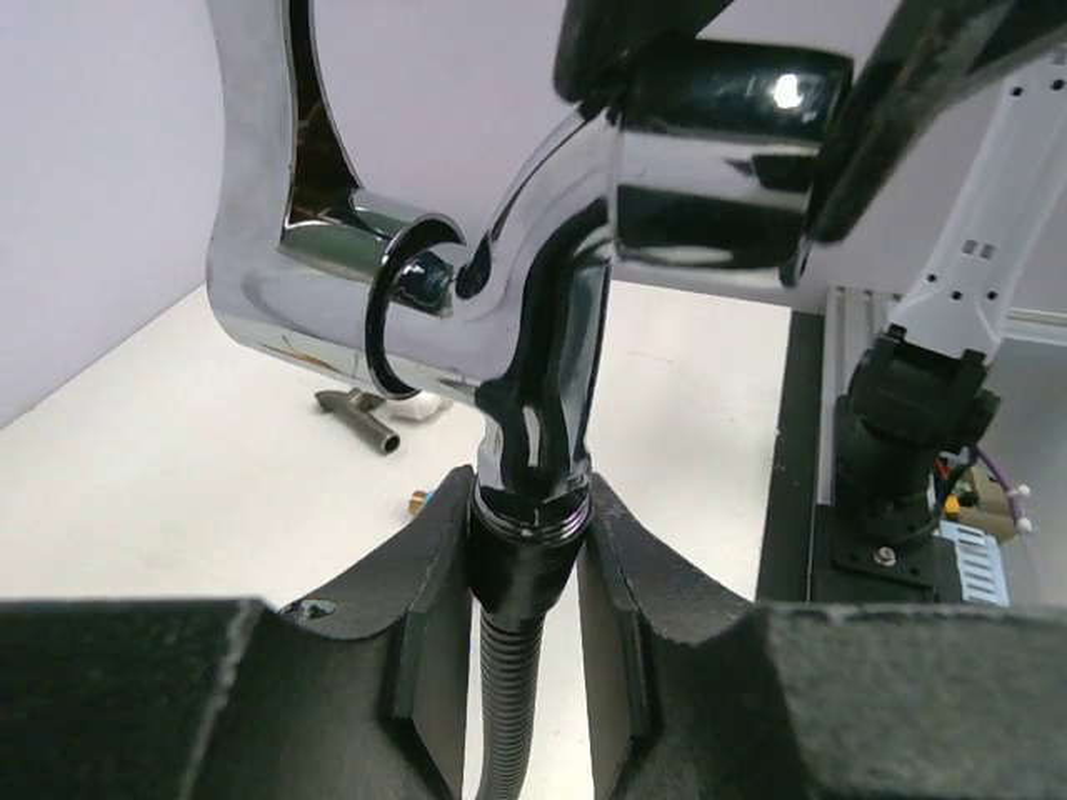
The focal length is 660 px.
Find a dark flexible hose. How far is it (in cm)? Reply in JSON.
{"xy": [509, 654], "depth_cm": 13.1}
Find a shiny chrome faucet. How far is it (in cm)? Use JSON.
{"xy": [360, 287], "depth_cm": 9.0}
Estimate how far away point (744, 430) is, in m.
0.59
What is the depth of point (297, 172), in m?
0.09
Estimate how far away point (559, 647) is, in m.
0.44
